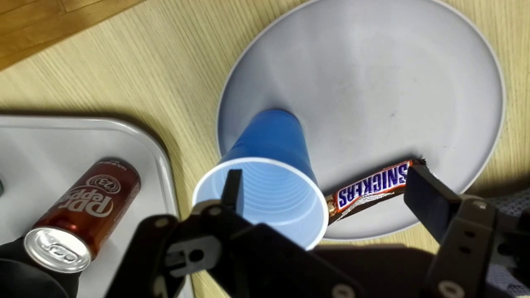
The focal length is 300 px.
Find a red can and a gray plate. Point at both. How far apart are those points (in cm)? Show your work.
Red can: pixel (67, 236), depth: about 24.6 cm
Gray plate: pixel (378, 67), depth: about 26.8 cm
Offset across the image: about 29.7 cm
Depth offset = 26.8 - 24.6 = 2.2 cm
Total distance = sqrt(offset across the image^2 + depth offset^2) = sqrt(29.7^2 + 2.2^2) = 29.8 cm
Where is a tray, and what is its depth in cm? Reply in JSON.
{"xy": [52, 146], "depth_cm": 32.7}
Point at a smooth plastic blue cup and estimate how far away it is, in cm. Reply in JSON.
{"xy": [284, 201], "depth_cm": 26.6}
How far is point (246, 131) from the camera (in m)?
0.25
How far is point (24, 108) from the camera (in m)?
0.31
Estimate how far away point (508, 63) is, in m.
0.26
